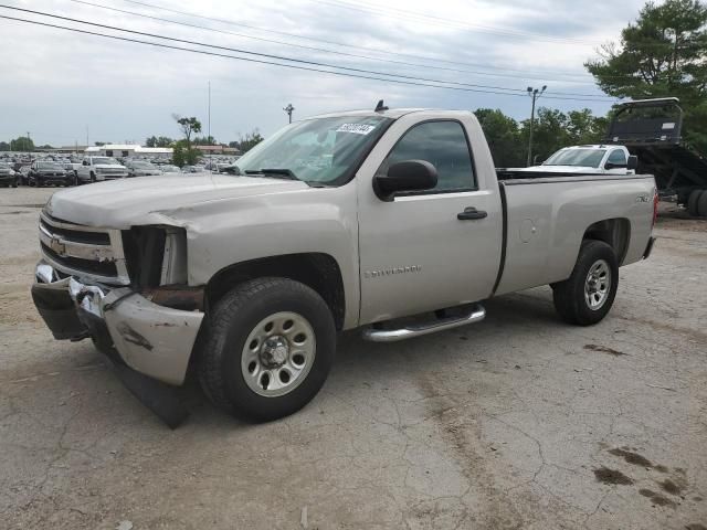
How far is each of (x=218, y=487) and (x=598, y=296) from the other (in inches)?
164

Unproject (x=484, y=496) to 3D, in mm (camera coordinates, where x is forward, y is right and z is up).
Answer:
(2852, 623, -1102)

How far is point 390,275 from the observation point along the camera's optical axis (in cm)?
394

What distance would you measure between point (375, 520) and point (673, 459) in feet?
5.65

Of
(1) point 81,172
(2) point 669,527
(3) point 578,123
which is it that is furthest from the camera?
(3) point 578,123

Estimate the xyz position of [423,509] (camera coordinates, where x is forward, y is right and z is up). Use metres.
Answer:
(2.74, 0.32, -1.12)

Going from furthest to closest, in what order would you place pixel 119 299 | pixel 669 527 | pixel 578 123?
pixel 578 123 → pixel 119 299 → pixel 669 527

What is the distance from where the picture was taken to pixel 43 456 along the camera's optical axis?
3129mm

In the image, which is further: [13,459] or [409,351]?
[409,351]

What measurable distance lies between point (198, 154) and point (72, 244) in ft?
244

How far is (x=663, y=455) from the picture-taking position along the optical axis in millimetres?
3262

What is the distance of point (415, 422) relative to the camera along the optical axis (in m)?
3.61

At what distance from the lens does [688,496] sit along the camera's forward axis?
2.89 m

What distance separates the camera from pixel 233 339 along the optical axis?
10.6 feet

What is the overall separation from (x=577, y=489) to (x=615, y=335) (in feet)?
9.42

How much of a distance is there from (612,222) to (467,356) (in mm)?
2223

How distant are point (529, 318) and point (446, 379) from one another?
1.97 metres

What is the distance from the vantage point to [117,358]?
11.3ft

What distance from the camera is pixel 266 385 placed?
3.51 metres

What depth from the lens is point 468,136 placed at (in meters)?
4.54

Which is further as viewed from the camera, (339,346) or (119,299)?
(339,346)

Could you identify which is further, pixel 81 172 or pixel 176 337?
pixel 81 172

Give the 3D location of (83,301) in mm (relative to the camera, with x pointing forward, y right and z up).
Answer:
(3303, -1489, -204)
